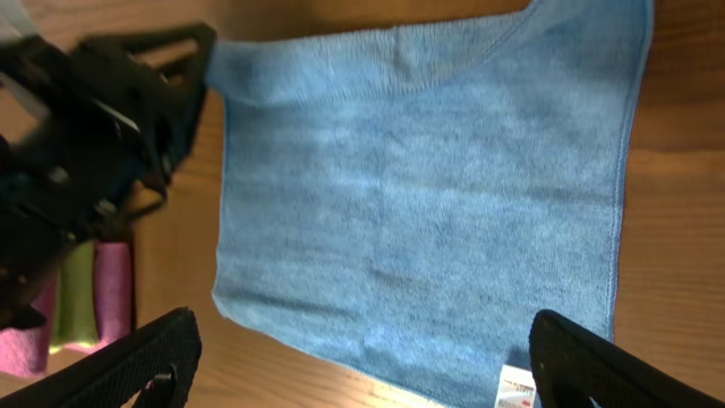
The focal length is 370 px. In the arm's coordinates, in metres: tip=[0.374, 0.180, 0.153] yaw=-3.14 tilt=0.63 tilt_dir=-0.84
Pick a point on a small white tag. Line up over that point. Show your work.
Small white tag: pixel (517, 385)
Going straight down, the gripper lands at: (467, 263)
Offset right in the image: about 0.030 m
Offset up in the image: about -0.073 m
Image right, in the arm's axes = (cos(yaw), sin(yaw)) = (cos(-3.14), sin(-3.14)) = (-1.000, -0.002)
Image up, in the arm's axes = (-sin(yaw), cos(yaw)) = (0.002, -1.000)
Move = offset right * image right + offset up * image up = 0.030 * (-1.000, -0.002) + (-0.073) * (0.002, -1.000) = (-0.030, 0.073) m
Target = tip + move = (0.374, 0.180) + (-0.030, 0.073) = (0.344, 0.253) m
Distance to move = sqrt((-0.030)^2 + 0.073^2) = 0.079 m
Lined up to begin with (within 0.02 m)? 0.079 >= 0.02, so no
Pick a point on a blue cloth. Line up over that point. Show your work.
Blue cloth: pixel (428, 136)
Going straight down, the gripper lands at: (467, 263)
Offset right in the image: about -0.025 m
Offset up in the image: about 0.085 m
Image right, in the arm's axes = (cos(yaw), sin(yaw)) = (cos(-3.14), sin(-3.14)) = (-1.000, -0.002)
Image up, in the arm's axes = (-sin(yaw), cos(yaw)) = (0.002, -1.000)
Move = offset right * image right + offset up * image up = -0.025 * (-1.000, -0.002) + 0.085 * (0.002, -1.000) = (0.025, -0.085) m
Target = tip + move = (0.374, 0.180) + (0.025, -0.085) = (0.399, 0.095) m
Distance to move = sqrt(0.025^2 + (-0.085)^2) = 0.089 m
Lined up to begin with (within 0.02 m)? 0.089 >= 0.02, so no
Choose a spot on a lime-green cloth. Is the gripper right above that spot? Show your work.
Lime-green cloth: pixel (74, 328)
Going straight down, the gripper lands at: (467, 263)
Offset right in the image: about -0.361 m
Offset up in the image: about -0.081 m
Image right, in the arm's axes = (cos(yaw), sin(yaw)) = (cos(-3.14), sin(-3.14)) = (-1.000, -0.002)
Image up, in the arm's axes = (-sin(yaw), cos(yaw)) = (0.002, -1.000)
Move = offset right * image right + offset up * image up = -0.361 * (-1.000, -0.002) + (-0.081) * (0.002, -1.000) = (0.361, 0.082) m
Target = tip + move = (0.374, 0.180) + (0.361, 0.082) = (0.735, 0.262) m
Distance to move = sqrt(0.361^2 + 0.082^2) = 0.370 m
Lined up (within 0.02 m)? 0.370 >= 0.02, so no
